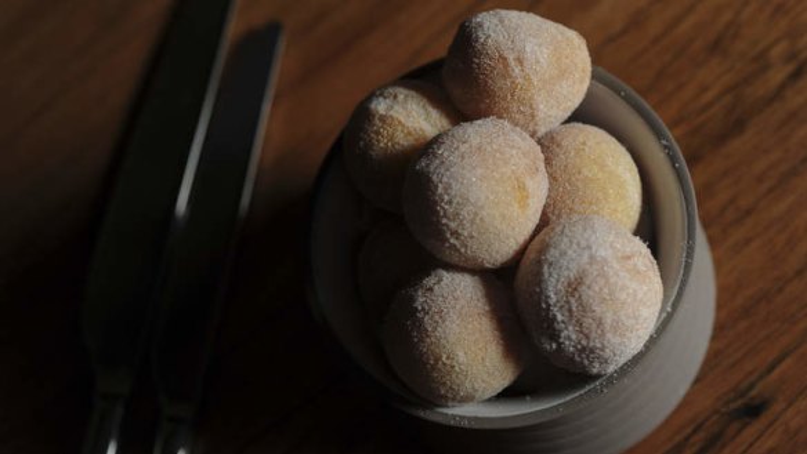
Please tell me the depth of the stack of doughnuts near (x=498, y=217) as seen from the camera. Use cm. About 39.9 centimeters
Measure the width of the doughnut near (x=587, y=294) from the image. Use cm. About 4.0 centimeters
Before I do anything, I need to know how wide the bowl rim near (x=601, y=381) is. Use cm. About 10.5 centimeters
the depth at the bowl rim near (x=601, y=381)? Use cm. About 41.2 centimeters
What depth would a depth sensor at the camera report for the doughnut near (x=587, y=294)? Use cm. About 39.5 centimeters
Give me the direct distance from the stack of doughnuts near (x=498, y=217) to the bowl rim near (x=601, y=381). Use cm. About 5.3 centimeters
